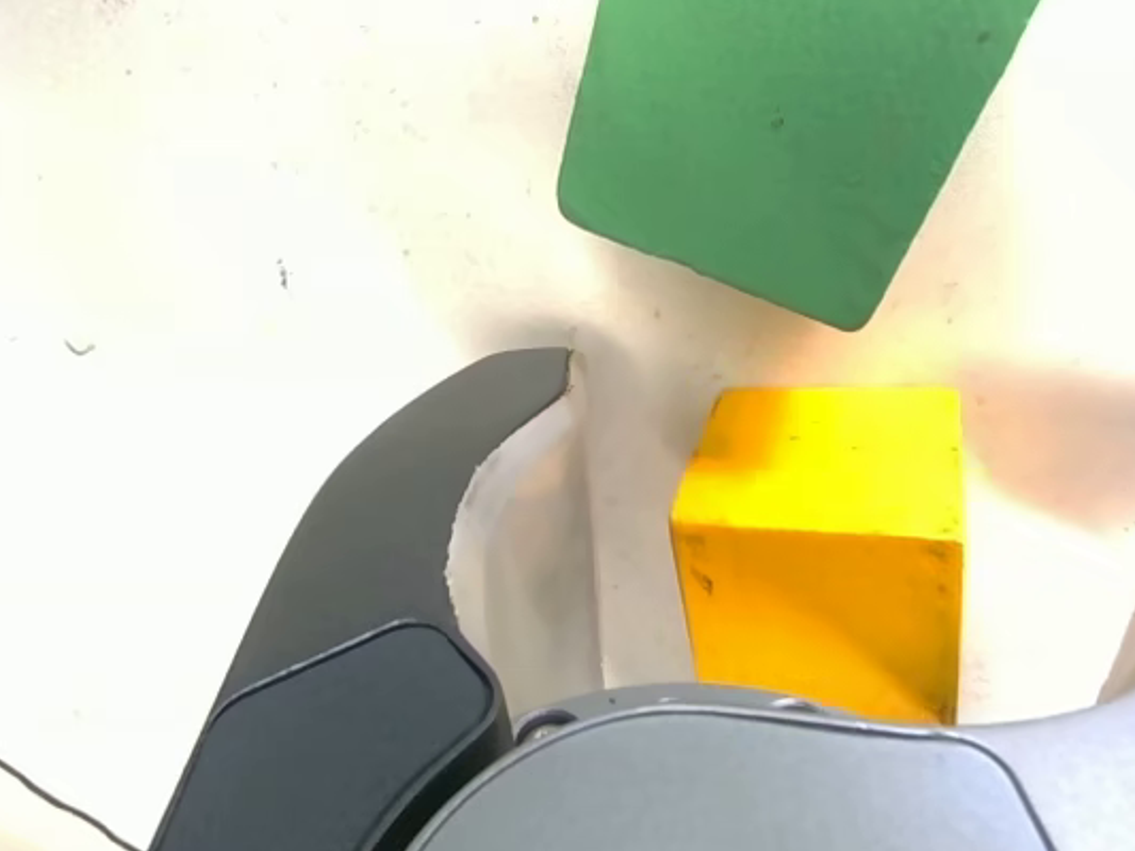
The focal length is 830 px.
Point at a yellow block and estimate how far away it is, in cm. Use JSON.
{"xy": [818, 509], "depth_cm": 11.2}
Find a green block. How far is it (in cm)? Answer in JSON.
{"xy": [788, 77], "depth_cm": 8.5}
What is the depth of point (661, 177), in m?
0.095
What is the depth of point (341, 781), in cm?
6.3
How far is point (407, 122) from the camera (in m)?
0.145
